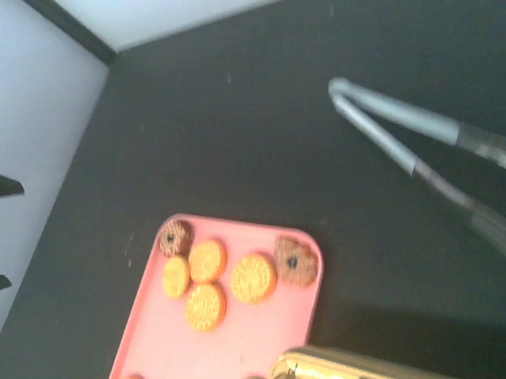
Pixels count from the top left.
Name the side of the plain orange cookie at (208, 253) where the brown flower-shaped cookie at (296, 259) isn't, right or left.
Left.
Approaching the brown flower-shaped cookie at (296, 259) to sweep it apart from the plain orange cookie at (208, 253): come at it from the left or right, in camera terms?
Left.
